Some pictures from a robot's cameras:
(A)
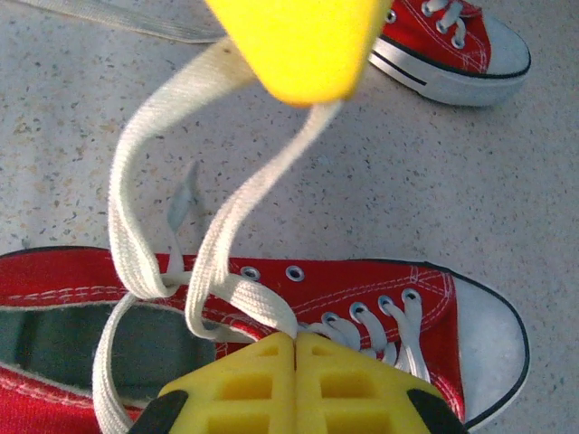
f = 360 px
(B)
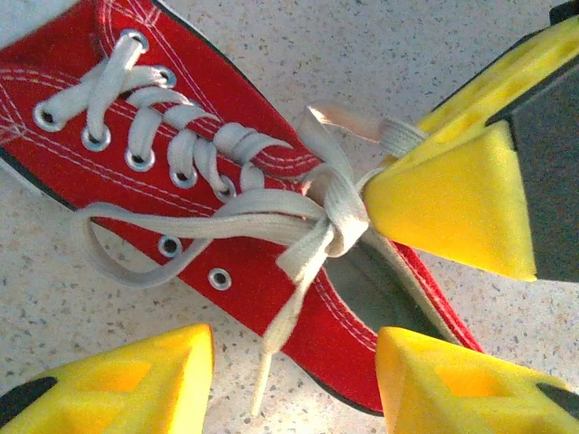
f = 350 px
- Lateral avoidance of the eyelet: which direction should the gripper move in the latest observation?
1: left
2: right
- 2
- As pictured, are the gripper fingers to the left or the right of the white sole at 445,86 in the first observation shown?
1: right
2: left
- 2
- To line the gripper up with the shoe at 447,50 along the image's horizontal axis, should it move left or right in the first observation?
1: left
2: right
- 2
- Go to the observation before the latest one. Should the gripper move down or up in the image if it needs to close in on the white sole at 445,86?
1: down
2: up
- 2
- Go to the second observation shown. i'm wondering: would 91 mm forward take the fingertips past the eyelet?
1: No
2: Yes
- 2
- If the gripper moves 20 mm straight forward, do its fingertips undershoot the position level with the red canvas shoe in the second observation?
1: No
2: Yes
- 2
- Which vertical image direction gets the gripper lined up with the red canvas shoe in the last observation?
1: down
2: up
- 2
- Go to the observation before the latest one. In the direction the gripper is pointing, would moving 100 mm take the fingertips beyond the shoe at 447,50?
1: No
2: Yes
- 1
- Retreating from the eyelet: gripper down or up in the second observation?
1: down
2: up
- 1
